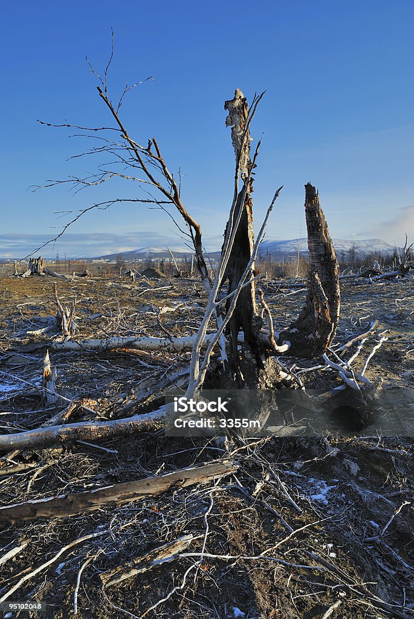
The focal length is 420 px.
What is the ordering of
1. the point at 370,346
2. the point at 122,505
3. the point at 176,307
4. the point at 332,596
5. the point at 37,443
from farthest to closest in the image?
the point at 176,307
the point at 370,346
the point at 37,443
the point at 122,505
the point at 332,596

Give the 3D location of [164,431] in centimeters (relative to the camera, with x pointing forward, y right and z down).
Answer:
(345, -36, 102)

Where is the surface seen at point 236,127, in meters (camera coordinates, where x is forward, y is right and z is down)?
(3.04, 0.22, -1.33)

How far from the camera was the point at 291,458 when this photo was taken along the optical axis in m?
3.34

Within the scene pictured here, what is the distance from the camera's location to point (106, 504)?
277 cm

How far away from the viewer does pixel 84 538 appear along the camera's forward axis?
248cm

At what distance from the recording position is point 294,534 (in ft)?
8.46

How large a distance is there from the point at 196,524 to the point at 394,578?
1.17m

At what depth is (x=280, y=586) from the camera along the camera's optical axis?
2.21m

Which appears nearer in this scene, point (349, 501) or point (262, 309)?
point (349, 501)

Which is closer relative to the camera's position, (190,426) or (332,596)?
(332,596)

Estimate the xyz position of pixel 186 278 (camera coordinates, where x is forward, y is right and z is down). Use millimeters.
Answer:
(15000, -742, -1101)

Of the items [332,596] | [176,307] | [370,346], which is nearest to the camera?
[332,596]

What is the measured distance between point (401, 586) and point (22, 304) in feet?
28.1

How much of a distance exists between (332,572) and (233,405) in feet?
4.90

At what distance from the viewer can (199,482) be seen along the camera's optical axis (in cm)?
296

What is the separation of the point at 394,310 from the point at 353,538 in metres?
6.43

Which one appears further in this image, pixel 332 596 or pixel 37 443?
pixel 37 443

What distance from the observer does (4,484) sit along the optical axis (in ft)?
9.95

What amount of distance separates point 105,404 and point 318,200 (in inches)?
97.1

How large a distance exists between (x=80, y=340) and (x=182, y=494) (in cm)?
377

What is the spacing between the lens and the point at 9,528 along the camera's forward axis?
8.67 ft

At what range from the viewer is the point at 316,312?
3355 mm
